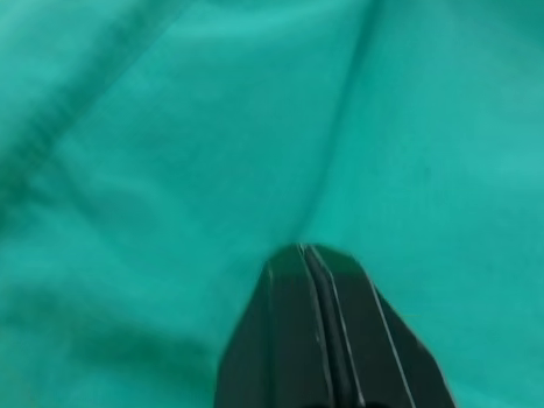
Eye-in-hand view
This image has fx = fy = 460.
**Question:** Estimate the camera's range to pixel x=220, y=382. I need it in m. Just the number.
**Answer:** 0.064

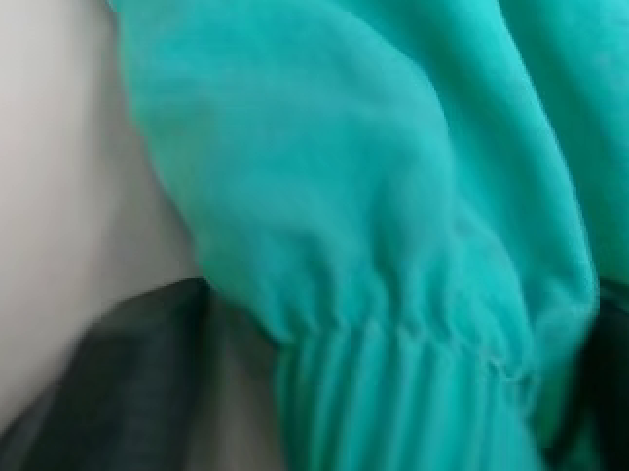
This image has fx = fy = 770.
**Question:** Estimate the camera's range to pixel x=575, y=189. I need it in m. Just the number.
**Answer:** 0.097

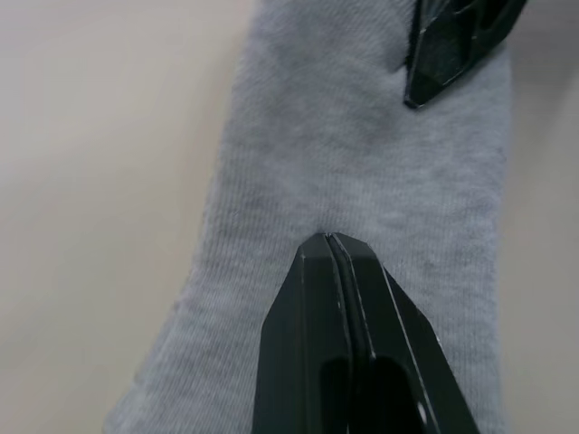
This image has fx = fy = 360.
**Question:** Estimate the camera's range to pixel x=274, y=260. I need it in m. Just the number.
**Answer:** 0.087

